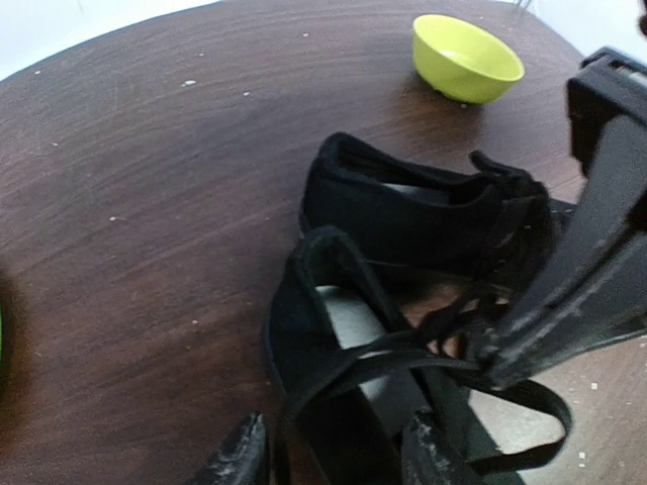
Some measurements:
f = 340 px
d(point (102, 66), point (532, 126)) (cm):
44.8
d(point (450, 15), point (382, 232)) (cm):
46.4
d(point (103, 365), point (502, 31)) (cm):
64.2
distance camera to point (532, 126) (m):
0.299
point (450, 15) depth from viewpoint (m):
0.411
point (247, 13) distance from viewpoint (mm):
323
